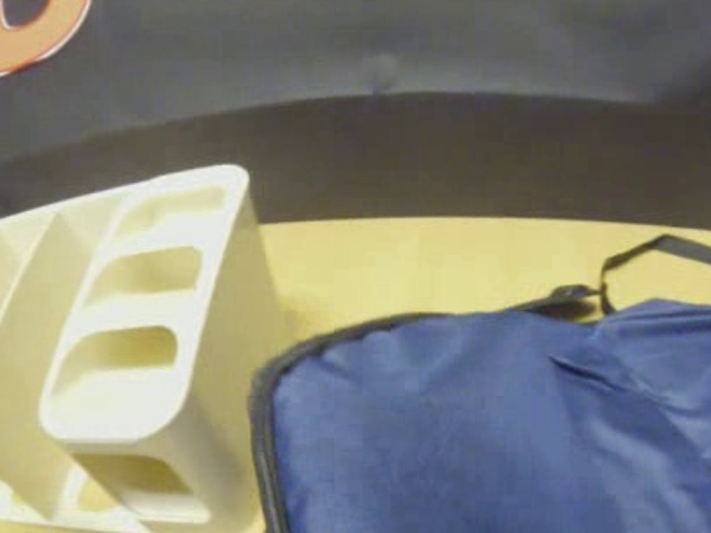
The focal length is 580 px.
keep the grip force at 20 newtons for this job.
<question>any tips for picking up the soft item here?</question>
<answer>pinch a fold or the trimmed edge gently, since the fabric will bend and shift as you lift.</answer>
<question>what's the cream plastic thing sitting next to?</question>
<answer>the blue fabric item</answer>
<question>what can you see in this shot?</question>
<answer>a cream slotted holder, a blue fabric item with dark trim, a yellowish surface</answer>
<question>The point near (83, 356) closer than the spot at pixel (479, 190)?</question>
<answer>yep</answer>
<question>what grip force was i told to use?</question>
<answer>20 newtons</answer>
<question>How much distance separates the camera from the spot at pixel (7, 379) (mm)?</question>
<answer>391</answer>
